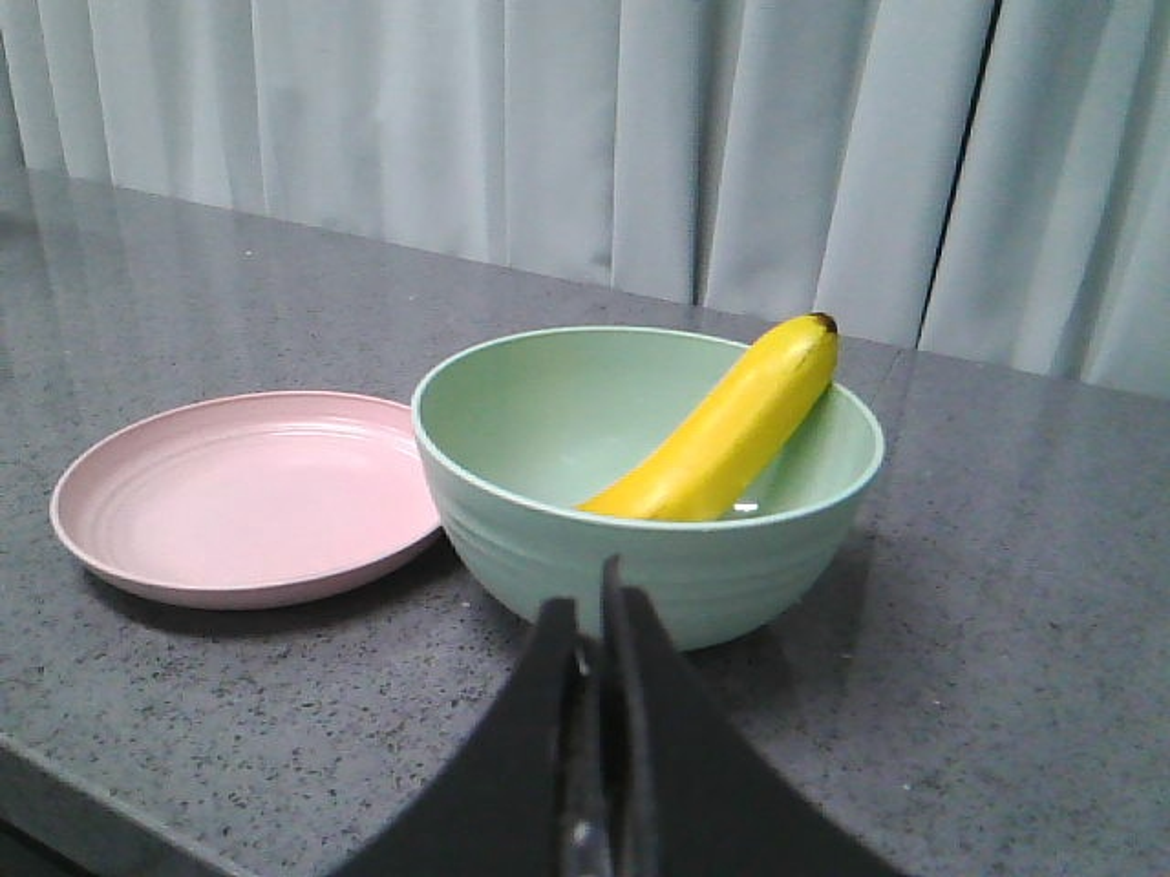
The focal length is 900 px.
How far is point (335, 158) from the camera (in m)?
0.958
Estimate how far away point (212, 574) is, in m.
0.415
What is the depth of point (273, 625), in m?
0.389
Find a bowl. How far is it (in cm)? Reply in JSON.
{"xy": [531, 419], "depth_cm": 46.4}
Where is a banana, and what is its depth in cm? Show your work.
Position in the image: (691, 475)
Edges: (698, 405), (759, 470)
Span in the image = sqrt((759 - 698)^2 + (470 - 405)^2) = 89 px
Actual span ≈ 4.1 cm
Depth = focal length * actual span / span in the image = 900 * 4.1 / 89 = 41.5 cm
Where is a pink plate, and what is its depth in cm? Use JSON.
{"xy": [258, 501], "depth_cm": 47.3}
